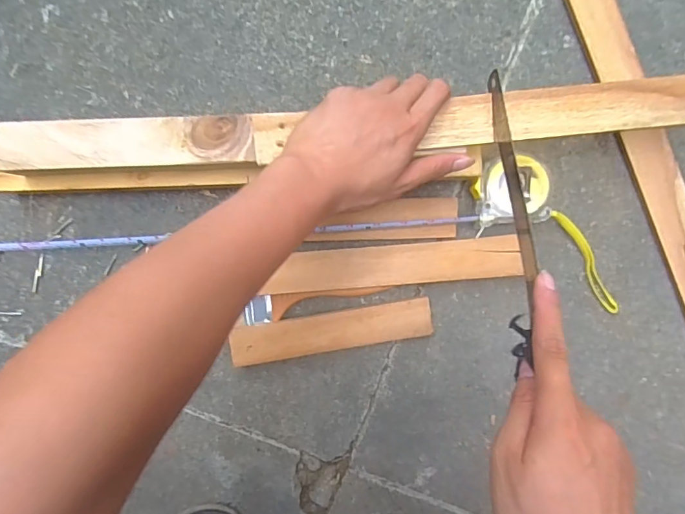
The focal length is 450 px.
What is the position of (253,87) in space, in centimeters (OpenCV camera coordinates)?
(-9.0, -17.1, 44.6)

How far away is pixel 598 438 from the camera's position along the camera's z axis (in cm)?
26.3

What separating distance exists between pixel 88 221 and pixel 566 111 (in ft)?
1.49

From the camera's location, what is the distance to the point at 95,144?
37.0 centimetres

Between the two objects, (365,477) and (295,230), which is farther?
(365,477)

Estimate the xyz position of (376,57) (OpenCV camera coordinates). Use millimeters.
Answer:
(33, -200, 448)

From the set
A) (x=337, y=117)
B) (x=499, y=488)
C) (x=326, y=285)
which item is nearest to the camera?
(x=499, y=488)

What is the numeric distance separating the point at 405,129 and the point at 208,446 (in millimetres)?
364

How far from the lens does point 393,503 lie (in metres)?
0.47

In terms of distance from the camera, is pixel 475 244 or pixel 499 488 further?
pixel 475 244

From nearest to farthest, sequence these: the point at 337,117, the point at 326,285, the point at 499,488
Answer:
the point at 499,488
the point at 337,117
the point at 326,285

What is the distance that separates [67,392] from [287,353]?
0.29m

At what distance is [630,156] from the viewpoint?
45.0 centimetres

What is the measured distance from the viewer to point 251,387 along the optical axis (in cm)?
45.3

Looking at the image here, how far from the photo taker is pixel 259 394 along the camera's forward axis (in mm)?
452

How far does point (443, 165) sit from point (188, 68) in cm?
27.6

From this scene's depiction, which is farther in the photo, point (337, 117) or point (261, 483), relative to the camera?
point (261, 483)

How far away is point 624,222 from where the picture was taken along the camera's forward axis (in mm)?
458

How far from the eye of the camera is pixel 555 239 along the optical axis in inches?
18.04

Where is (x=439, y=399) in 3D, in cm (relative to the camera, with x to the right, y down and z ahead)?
(9.9, 14.6, 46.0)

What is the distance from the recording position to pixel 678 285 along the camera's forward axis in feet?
1.50

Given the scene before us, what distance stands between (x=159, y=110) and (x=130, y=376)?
1.174ft

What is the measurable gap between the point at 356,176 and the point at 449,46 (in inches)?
8.52
